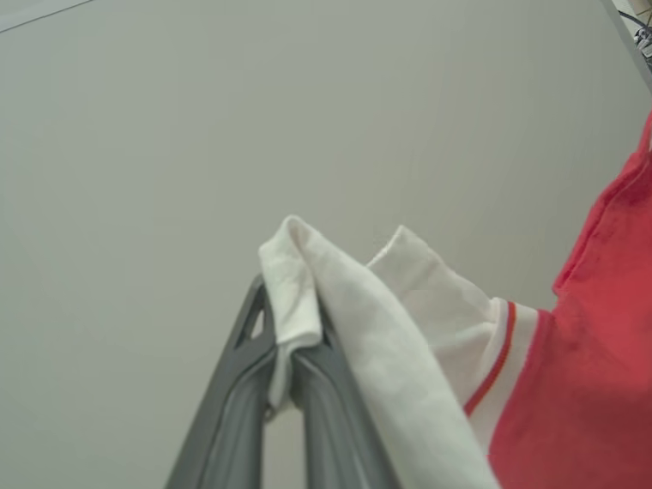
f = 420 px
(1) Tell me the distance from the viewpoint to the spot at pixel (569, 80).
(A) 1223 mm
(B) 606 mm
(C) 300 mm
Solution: B
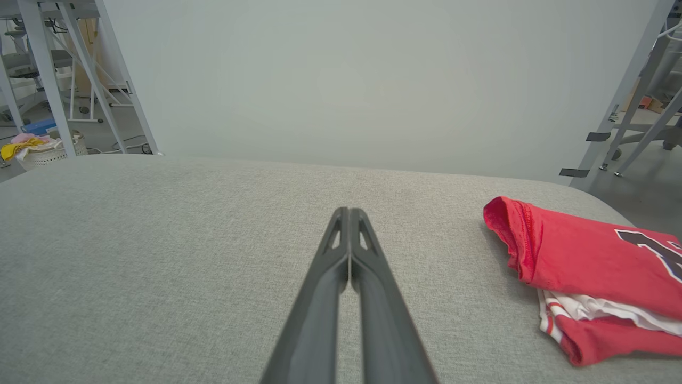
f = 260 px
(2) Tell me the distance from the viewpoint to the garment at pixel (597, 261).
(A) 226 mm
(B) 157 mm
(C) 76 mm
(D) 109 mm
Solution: A
